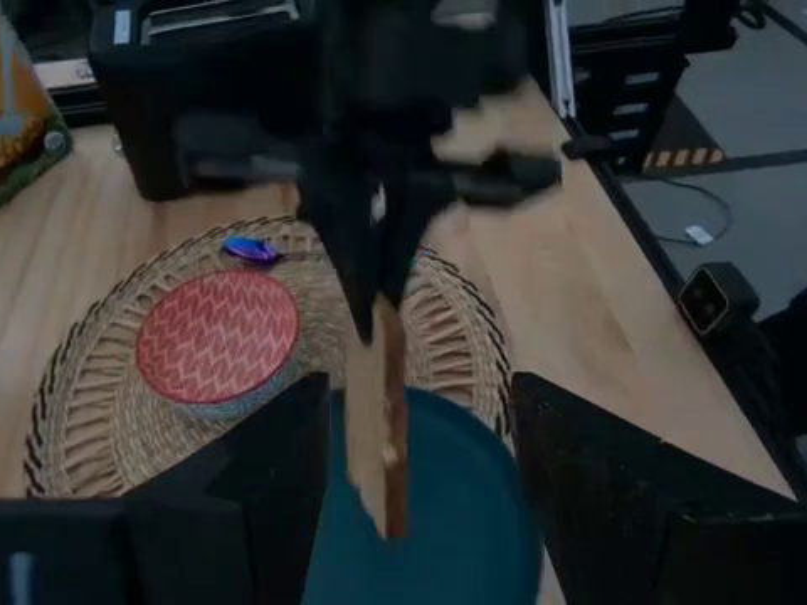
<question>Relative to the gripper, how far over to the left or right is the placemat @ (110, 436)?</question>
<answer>left: 21.7 centimeters</answer>
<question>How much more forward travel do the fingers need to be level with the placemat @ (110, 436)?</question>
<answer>roughly 25.7 centimeters</answer>
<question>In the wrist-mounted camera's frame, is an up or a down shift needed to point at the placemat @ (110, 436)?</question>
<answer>down</answer>
